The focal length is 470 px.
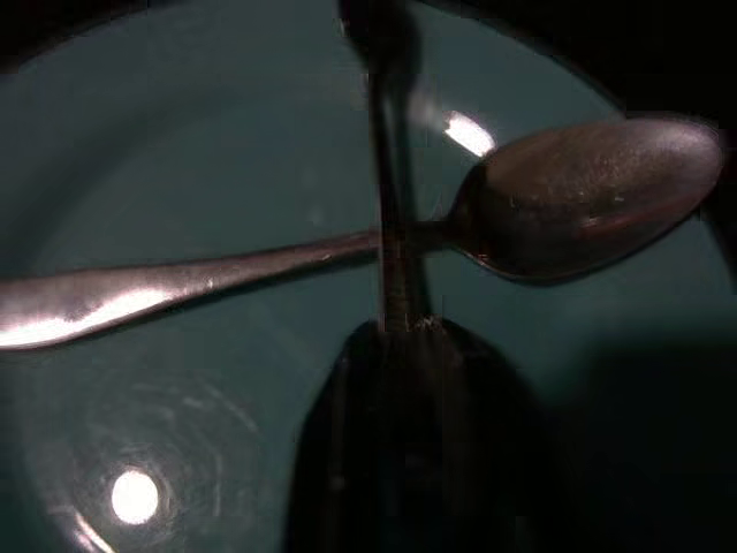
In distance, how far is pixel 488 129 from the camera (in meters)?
0.118

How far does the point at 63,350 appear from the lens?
115mm

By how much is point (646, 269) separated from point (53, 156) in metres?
0.149

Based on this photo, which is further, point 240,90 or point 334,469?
point 240,90

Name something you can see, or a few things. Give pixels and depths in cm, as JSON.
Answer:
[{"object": "fork", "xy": [386, 173], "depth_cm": 11.7}, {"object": "spoon", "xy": [347, 247], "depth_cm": 11.0}]

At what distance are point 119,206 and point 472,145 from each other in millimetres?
94

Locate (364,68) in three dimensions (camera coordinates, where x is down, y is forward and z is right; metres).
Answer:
(-0.054, 0.124, -0.001)

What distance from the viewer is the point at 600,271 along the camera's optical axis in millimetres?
110

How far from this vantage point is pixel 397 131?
121 mm

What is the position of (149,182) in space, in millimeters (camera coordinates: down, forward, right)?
(-23, 124, -59)

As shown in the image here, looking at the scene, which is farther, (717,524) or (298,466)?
(717,524)

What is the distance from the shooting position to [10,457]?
0.106 metres

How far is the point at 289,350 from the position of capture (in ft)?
0.354

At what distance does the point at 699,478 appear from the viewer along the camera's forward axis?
4.09 inches

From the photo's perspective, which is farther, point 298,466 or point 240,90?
point 240,90

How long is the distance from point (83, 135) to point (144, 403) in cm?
7.1

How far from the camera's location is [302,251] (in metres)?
0.110

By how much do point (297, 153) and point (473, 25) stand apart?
0.056 m
